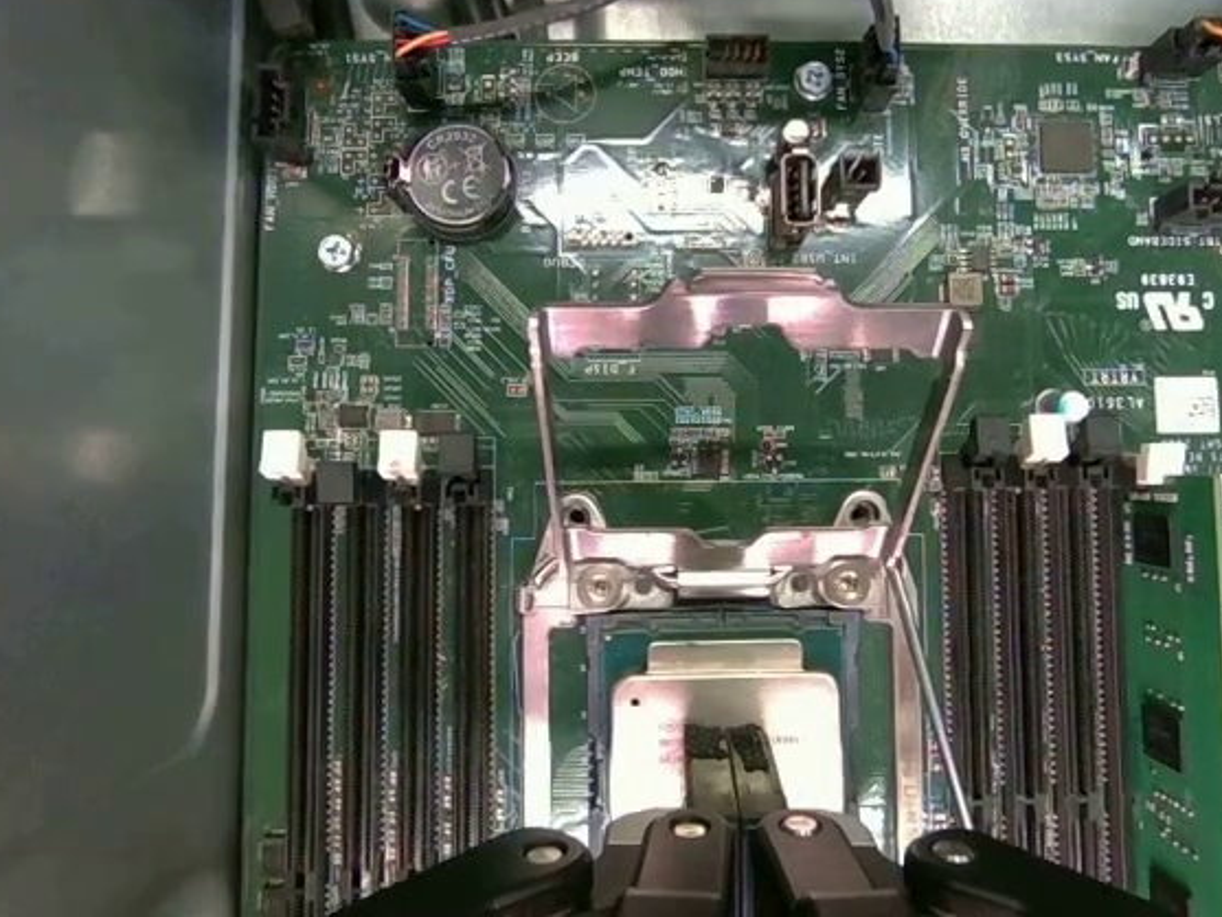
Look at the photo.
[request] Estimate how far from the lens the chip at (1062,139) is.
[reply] Roughly 176 millimetres
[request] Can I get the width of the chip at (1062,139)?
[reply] Roughly 11 millimetres
